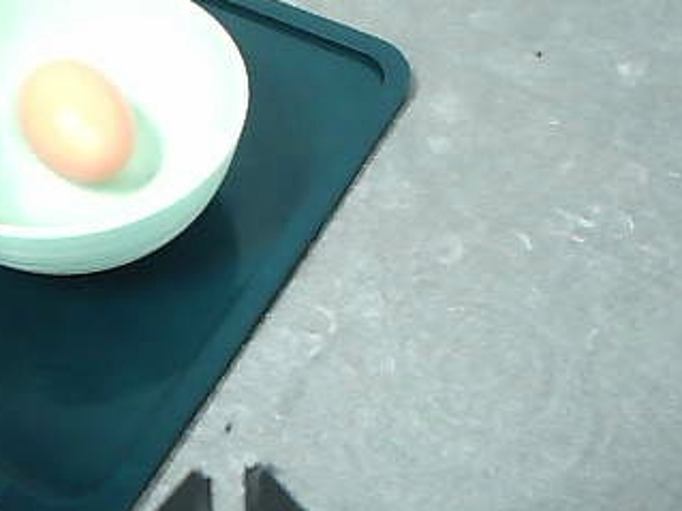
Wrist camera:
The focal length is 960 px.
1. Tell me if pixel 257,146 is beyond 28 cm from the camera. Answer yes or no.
yes
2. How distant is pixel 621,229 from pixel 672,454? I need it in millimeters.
98 mm
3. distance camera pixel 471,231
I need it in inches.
15.8 in
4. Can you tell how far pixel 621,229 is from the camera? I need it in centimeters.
40.8 cm
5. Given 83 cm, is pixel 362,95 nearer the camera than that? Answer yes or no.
yes
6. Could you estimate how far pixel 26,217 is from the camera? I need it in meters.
0.370 m
